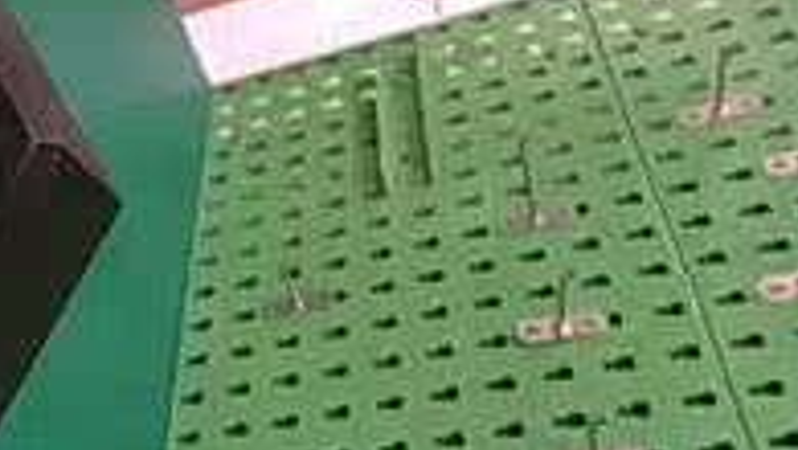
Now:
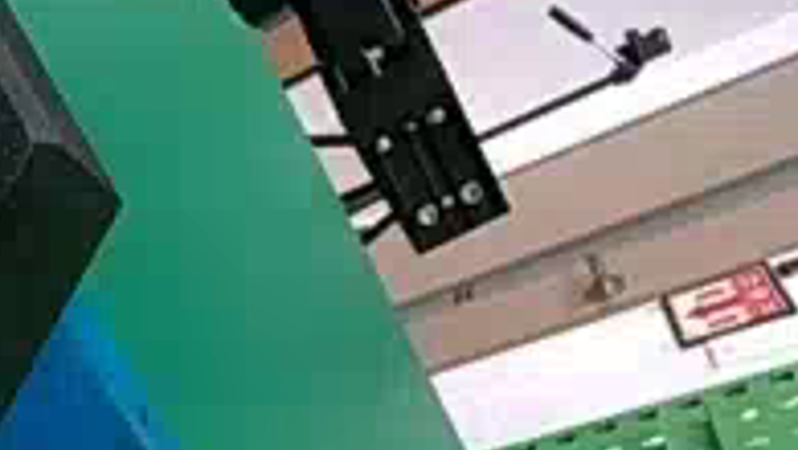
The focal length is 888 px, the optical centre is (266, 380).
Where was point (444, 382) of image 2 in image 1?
[202, 21]
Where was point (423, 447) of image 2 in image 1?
[164, 68]
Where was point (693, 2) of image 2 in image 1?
out of view
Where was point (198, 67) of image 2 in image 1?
out of view
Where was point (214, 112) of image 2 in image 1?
out of view
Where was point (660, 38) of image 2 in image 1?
out of view
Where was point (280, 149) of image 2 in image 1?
out of view
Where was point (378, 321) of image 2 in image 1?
out of view
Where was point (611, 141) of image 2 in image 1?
out of view
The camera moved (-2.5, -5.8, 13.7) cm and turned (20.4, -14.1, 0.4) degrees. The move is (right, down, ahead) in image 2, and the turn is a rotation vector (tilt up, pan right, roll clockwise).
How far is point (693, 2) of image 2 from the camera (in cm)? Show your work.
Same point in image 1: out of view, so can't triangulate
Depth ≈ 229.5 cm
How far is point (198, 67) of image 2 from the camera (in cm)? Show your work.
Same point in image 1: out of view, so can't triangulate
Depth ≈ 82.9 cm
